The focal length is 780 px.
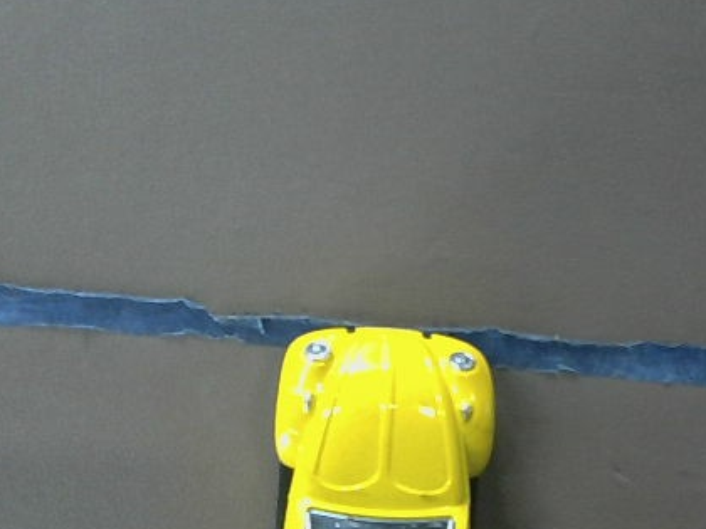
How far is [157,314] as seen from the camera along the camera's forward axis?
187mm

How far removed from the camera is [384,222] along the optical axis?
0.606ft

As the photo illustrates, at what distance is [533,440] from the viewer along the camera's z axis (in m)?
0.19

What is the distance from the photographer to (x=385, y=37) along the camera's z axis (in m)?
0.18

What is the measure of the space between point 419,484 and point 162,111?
0.10m

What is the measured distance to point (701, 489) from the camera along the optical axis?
18.7 centimetres

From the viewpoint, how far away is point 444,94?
0.18 m

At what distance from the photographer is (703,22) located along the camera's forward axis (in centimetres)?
18.0

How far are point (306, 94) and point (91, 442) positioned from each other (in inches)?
3.83

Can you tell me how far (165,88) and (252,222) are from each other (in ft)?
0.12

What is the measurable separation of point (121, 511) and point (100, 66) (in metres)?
0.11

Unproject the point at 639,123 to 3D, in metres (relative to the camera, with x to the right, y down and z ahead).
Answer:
(0.068, -0.033, 0.182)

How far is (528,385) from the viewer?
0.19m

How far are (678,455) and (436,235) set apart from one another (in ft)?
0.26

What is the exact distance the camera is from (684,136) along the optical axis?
0.597ft

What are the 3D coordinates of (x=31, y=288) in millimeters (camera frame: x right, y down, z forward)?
(-75, 6, 188)

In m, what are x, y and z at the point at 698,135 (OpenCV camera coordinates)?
(0.082, -0.031, 0.182)

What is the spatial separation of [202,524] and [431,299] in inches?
3.05
